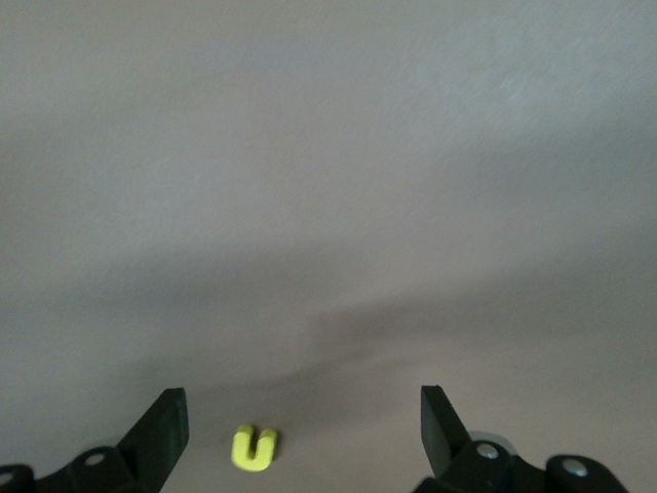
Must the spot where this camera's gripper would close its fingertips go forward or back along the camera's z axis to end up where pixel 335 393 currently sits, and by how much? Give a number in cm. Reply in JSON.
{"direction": "forward", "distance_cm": 7.0}

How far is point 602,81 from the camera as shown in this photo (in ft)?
0.643

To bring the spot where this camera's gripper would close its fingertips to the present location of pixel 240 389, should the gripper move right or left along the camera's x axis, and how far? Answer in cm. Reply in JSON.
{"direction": "left", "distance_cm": 4.3}

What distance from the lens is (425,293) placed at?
0.220 m

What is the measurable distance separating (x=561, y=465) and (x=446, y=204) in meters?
0.138

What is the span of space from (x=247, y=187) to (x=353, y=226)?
0.062 meters

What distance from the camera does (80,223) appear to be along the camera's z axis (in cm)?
22.8

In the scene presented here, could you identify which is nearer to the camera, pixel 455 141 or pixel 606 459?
pixel 455 141

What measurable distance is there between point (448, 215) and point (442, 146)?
3.6 cm

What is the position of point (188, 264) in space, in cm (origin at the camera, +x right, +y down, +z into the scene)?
(-8.2, 0.9, 22.8)

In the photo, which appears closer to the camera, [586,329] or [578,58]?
[578,58]

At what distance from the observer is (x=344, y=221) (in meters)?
0.217

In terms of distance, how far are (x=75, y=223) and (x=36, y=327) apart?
0.072 m

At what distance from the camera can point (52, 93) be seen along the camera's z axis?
0.713 ft

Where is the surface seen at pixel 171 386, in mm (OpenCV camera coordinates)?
(-97, 84, 241)

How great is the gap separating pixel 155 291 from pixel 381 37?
187 millimetres

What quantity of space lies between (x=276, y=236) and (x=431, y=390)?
11.9 cm

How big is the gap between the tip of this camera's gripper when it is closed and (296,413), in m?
0.084

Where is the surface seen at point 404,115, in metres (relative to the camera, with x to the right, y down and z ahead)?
(0.038, -0.069, 0.205)

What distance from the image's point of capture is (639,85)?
195 millimetres

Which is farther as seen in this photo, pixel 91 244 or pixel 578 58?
pixel 91 244

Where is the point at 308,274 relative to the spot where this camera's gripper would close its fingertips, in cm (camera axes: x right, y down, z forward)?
(-0.2, -4.5, 6.0)

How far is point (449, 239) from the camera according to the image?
214 millimetres

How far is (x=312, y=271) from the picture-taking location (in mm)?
223

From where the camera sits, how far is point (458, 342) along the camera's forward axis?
0.732 feet
